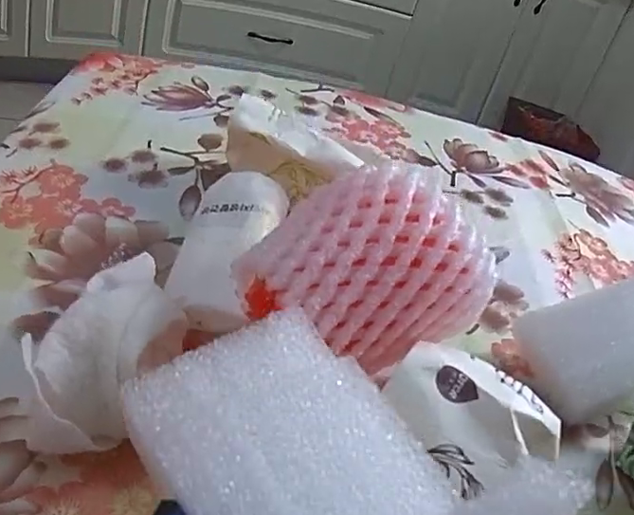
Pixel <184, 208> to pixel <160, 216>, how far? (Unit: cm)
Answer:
Roughly 1.5 cm in a straight line.
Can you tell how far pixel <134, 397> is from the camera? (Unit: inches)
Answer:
Approximately 5.1 in.
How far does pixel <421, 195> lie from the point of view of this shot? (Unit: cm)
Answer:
19.5 cm from the camera.
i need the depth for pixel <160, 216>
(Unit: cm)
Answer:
It's roughly 29.9 cm from the lens.
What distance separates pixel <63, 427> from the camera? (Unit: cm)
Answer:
Somewhere near 16.9 cm.
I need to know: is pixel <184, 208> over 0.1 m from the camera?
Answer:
yes
